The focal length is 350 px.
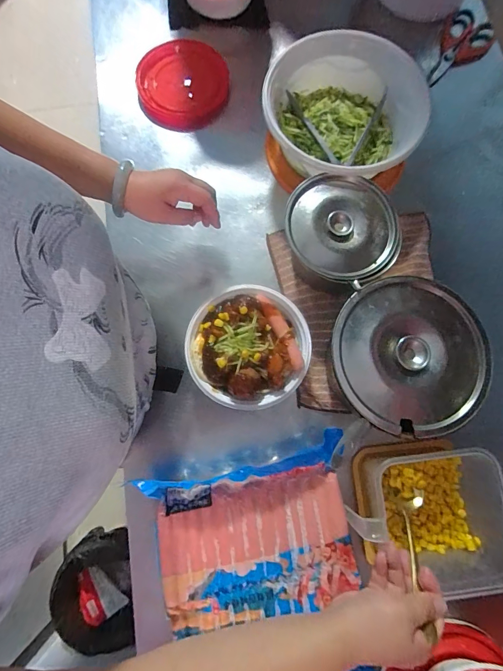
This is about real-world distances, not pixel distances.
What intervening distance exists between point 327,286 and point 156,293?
0.878 ft

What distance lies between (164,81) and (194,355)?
496 millimetres

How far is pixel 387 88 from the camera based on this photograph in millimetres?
563

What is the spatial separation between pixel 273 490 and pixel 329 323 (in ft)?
0.824

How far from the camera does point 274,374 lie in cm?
45.7

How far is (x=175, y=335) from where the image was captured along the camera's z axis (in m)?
0.576

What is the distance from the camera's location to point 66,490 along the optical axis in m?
0.224

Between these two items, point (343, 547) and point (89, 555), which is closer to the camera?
point (343, 547)

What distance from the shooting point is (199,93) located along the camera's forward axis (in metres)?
0.605

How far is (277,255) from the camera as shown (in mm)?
565

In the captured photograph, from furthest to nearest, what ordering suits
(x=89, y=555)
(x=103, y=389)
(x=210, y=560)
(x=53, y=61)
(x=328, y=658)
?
(x=53, y=61) → (x=89, y=555) → (x=210, y=560) → (x=328, y=658) → (x=103, y=389)

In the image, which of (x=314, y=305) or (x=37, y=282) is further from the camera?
(x=314, y=305)

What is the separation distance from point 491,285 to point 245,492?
57.8cm

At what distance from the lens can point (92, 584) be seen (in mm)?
1080

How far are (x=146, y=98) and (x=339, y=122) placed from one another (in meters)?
0.340

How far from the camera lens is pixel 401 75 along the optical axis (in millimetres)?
538

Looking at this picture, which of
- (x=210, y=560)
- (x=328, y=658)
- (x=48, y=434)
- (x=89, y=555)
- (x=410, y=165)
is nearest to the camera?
(x=48, y=434)

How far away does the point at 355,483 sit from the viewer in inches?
18.70

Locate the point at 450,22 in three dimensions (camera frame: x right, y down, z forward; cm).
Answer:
(38.7, -60.9, 65.7)

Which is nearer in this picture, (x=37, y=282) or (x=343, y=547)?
(x=37, y=282)

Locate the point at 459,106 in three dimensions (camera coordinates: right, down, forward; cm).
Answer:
(41.3, -45.5, 67.4)

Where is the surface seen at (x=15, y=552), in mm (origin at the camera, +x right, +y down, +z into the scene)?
(-130, 119, 199)

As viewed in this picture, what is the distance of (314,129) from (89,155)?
1.116 feet
